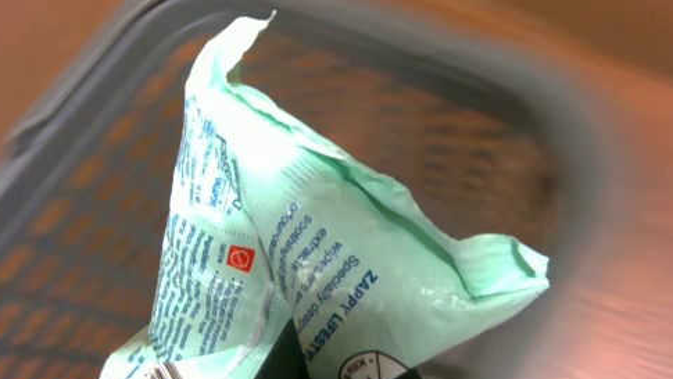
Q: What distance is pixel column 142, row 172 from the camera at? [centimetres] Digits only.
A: 32.2
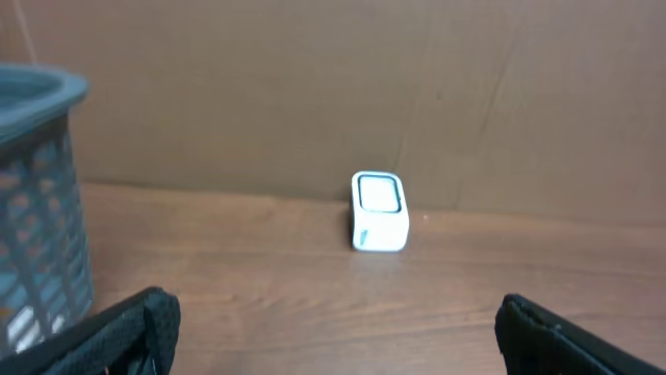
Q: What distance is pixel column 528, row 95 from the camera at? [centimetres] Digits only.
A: 59.3
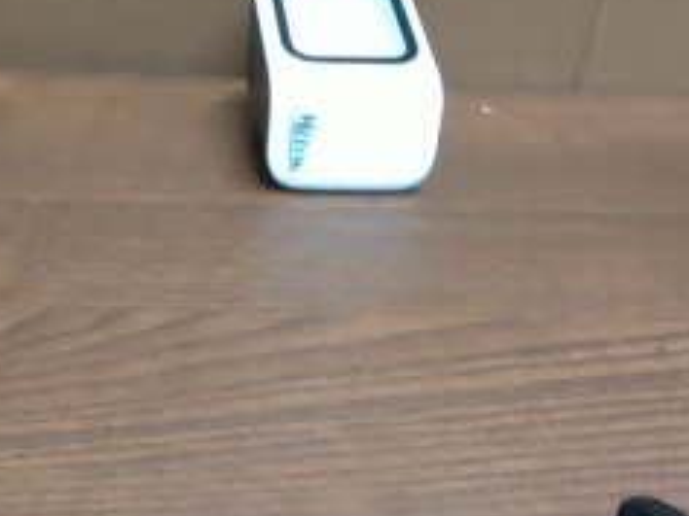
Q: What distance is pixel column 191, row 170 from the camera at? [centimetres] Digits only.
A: 49.6
